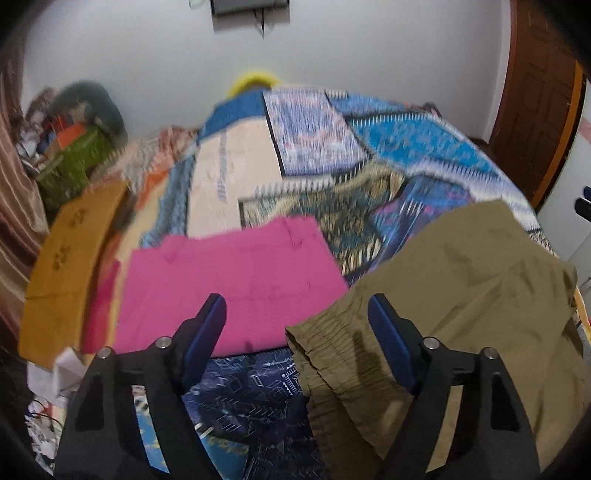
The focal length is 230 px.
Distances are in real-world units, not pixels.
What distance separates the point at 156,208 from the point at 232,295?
0.959 feet

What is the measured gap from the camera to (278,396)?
142mm

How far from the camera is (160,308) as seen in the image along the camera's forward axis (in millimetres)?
193

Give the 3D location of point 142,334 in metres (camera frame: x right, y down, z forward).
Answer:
(-0.151, 0.095, 0.171)

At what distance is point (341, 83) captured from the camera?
1.13 meters

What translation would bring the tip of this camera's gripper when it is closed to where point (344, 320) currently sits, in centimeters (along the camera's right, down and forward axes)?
(3.5, 2.5, 2.5)

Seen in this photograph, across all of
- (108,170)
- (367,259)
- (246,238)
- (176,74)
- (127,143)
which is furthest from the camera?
(127,143)

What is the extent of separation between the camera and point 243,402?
13.8 centimetres

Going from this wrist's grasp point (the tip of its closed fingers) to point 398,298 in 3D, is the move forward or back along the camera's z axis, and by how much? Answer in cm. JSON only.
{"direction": "forward", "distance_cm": 3.2}

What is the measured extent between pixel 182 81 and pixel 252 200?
3.835 feet

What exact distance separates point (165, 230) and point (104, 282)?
0.14m

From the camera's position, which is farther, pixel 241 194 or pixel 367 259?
pixel 241 194

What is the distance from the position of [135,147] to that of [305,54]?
1.00 metres

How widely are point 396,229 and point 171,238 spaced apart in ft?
0.90

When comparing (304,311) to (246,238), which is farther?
(246,238)

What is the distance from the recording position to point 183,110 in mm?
1073

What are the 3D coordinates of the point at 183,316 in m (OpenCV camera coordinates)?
(-0.107, 0.074, 0.186)

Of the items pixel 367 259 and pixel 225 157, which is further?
pixel 225 157

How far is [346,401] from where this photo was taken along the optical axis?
116 mm

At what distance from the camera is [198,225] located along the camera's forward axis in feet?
1.07

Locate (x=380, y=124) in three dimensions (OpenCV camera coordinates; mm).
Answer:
(184, -247, 429)

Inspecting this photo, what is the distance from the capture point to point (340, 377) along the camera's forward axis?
0.13 metres

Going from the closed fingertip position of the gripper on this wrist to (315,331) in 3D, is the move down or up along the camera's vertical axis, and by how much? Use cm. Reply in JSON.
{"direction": "down", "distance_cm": 3.2}

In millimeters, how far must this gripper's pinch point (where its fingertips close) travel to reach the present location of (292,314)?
73

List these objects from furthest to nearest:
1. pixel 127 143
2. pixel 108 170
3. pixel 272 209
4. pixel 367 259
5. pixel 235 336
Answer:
pixel 127 143 → pixel 108 170 → pixel 272 209 → pixel 367 259 → pixel 235 336

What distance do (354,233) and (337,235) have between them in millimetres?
24

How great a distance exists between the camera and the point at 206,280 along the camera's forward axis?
0.721 ft
